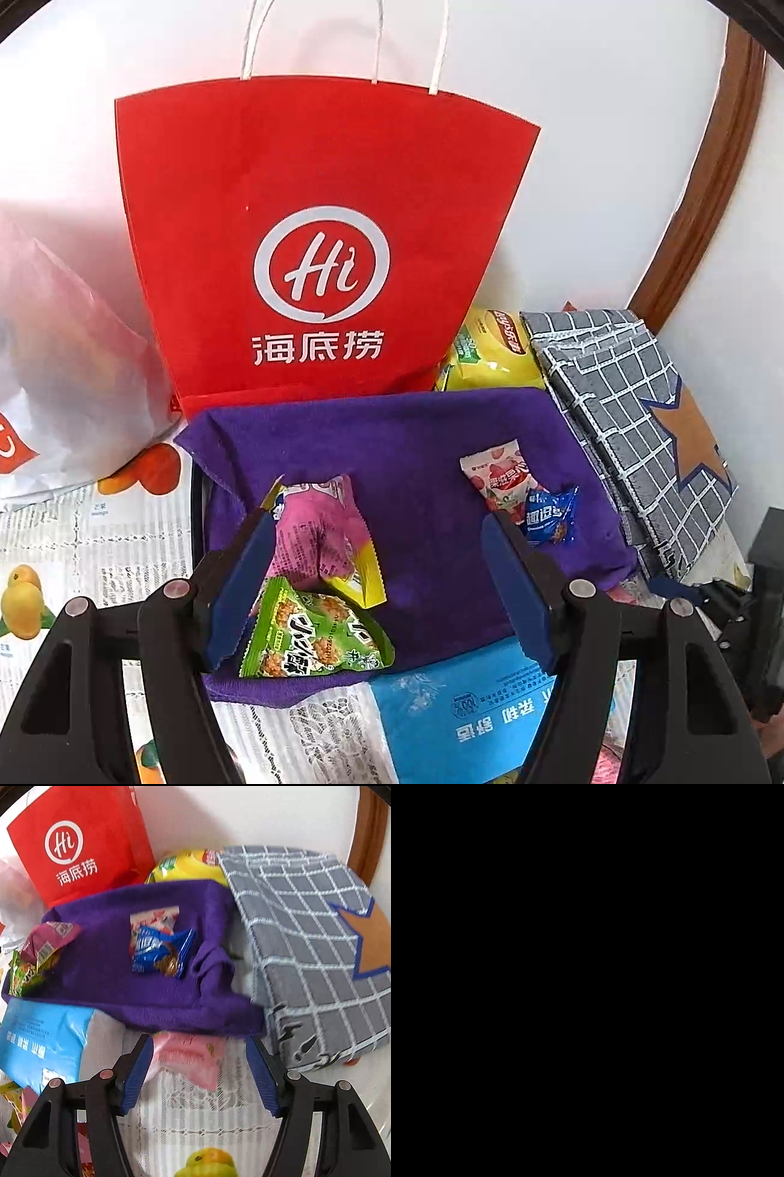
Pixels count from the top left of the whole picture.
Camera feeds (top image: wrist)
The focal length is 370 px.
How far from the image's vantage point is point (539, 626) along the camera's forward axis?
0.217 feet

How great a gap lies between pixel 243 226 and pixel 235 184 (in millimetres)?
27

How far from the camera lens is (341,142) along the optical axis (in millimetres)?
156

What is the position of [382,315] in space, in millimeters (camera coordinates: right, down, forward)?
(-6, -54, 257)

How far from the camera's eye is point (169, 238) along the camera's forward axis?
0.534ft

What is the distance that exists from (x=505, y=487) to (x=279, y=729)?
0.255 metres

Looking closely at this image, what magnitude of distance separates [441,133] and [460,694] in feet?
0.988

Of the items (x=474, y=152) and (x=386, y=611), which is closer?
(x=474, y=152)

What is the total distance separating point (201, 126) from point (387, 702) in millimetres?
301

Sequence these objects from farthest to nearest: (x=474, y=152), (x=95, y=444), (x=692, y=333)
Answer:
(x=692, y=333) → (x=95, y=444) → (x=474, y=152)

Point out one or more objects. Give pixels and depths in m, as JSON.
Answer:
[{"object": "white-red packet", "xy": [498, 480], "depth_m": 0.298}, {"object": "small blue packet", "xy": [552, 516], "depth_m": 0.269}, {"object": "pink packet", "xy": [319, 531], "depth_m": 0.196}, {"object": "purple cloth", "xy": [422, 459], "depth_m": 0.316}, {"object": "yellow chip bag", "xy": [491, 356], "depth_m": 0.373}, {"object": "green snack packet", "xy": [314, 634], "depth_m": 0.164}]

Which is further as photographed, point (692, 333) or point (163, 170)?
point (692, 333)

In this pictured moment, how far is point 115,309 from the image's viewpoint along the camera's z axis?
0.908ft

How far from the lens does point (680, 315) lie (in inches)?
19.58

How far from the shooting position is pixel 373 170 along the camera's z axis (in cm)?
17.4

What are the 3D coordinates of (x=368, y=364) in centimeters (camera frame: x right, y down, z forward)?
(-1.8, -2.2, 28.8)

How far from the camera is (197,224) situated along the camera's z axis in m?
0.165

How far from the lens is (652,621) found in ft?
0.196
